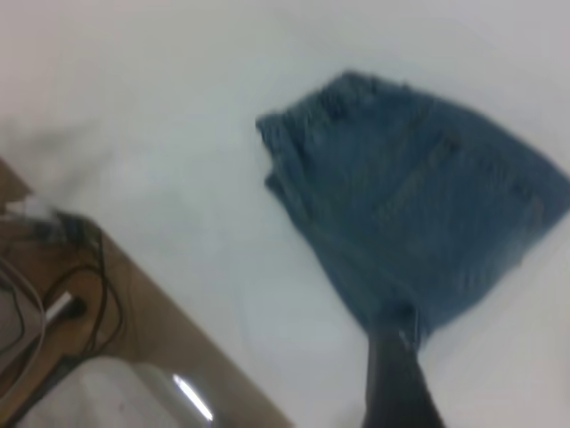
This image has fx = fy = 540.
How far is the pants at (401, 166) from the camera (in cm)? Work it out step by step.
Actual span ≈ 27.2 cm
Edge pixels: (336, 77), (490, 287)
Span in pixels = √((490 - 336)² + (287 - 77)²) = 260 px
Depth = focal length · actual span / span in pixels = 540 · 27.2 / 260 = 56.5 cm
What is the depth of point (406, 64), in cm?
60.2
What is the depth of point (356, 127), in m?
0.571
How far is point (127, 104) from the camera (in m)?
0.628
